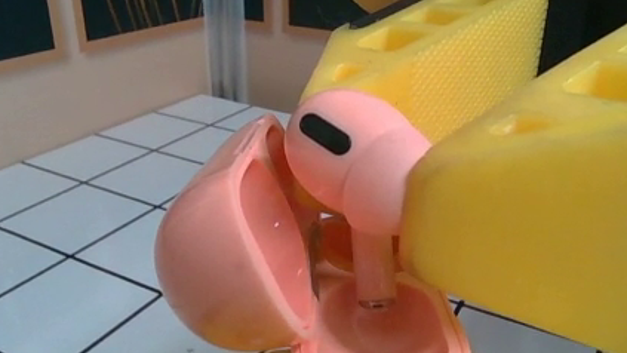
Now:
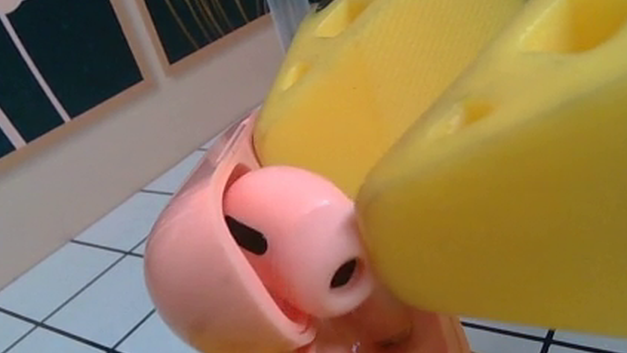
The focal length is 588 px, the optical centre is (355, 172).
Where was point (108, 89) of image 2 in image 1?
[14, 48]
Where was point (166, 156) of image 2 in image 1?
[59, 133]
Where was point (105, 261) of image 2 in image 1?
out of view
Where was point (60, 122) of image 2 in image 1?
out of view
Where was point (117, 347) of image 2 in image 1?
out of view
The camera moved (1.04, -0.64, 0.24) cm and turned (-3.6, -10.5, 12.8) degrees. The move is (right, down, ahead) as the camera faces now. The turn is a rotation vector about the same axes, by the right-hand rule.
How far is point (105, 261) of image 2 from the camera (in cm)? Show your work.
Match in image 1: out of view, so can't triangulate
Depth by eye ~ 56.0 cm
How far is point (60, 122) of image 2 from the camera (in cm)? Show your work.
Match in image 1: out of view, so can't triangulate
Depth by eye ~ 60.4 cm
